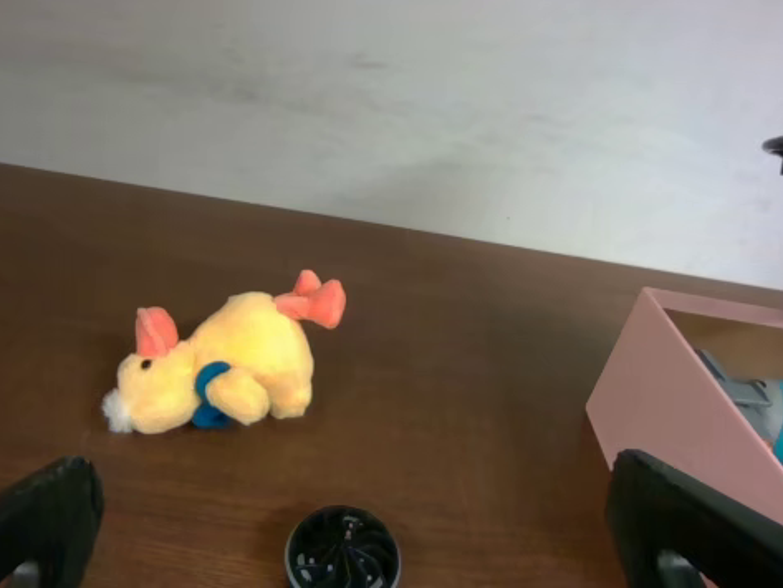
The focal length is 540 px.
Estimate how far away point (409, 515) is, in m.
0.287
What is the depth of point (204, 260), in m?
0.494
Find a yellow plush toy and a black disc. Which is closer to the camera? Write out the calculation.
Yellow plush toy: pixel (211, 380), depth ≈ 29.2 cm
Black disc: pixel (343, 554), depth ≈ 23.1 cm
Depths: 23.1 < 29.2
Closer to the camera: black disc
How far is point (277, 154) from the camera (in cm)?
60.0
